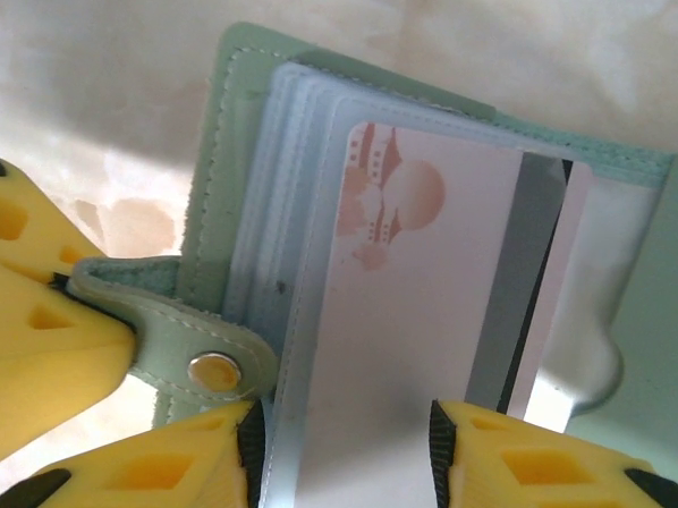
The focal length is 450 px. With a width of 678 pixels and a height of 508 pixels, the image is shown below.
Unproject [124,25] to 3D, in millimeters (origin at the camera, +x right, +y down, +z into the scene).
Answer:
(-65, -69, 134)

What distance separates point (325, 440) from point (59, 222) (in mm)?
67

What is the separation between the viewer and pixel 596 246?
0.11 metres

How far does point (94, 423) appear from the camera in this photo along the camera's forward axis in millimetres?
164

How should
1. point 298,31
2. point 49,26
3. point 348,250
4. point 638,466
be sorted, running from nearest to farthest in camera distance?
1. point 638,466
2. point 348,250
3. point 298,31
4. point 49,26

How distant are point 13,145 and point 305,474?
14.9 cm

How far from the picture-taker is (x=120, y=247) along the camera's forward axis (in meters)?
0.15

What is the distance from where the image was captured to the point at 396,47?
0.369ft

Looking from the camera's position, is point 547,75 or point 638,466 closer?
point 638,466

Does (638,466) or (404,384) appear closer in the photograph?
(638,466)

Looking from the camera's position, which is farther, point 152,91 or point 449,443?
point 152,91

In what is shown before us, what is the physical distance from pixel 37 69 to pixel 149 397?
0.12m

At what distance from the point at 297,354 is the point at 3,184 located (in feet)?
0.20

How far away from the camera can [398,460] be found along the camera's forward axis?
0.10 m

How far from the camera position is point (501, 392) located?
10.1 centimetres

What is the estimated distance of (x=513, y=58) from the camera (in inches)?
4.13

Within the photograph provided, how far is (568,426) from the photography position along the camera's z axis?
114mm

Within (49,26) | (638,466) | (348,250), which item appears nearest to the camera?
(638,466)

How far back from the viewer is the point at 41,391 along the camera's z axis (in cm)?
6.7

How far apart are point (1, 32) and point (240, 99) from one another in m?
0.13

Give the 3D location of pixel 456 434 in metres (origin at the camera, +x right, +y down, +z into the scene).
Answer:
(0.020, 0.031, 0.076)

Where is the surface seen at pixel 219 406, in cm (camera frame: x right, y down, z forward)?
(-2.3, 2.9, 8.4)

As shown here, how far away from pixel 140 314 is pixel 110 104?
0.313 ft
